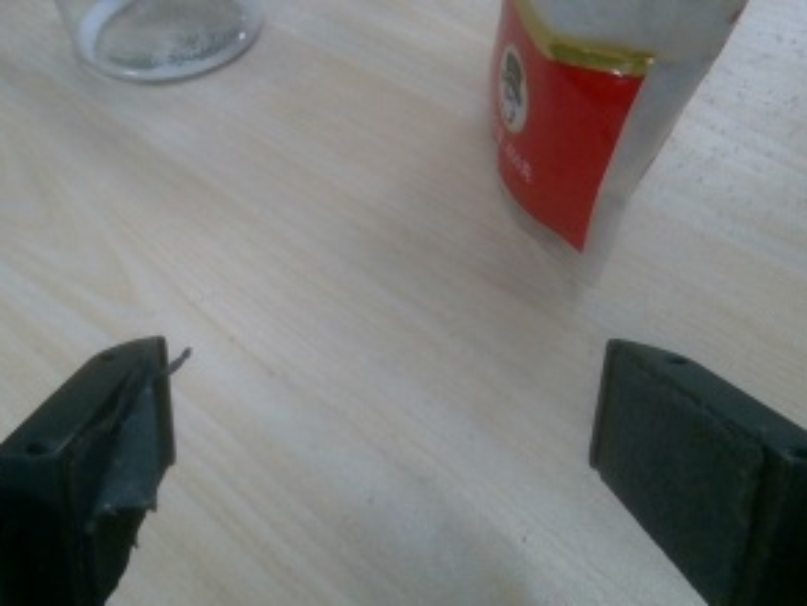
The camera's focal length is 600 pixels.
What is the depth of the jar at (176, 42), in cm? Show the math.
Actual span ≈ 7.6 cm
Edges: (72, 42), (252, 42)
Span in the image = 252 − 72 = 180 px
Distance from the camera = focal length × actual span / span in the image = 600 × 7.6 / 180 = 25.3 cm
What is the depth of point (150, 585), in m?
0.13
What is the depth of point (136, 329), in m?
0.17
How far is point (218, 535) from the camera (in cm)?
13.3
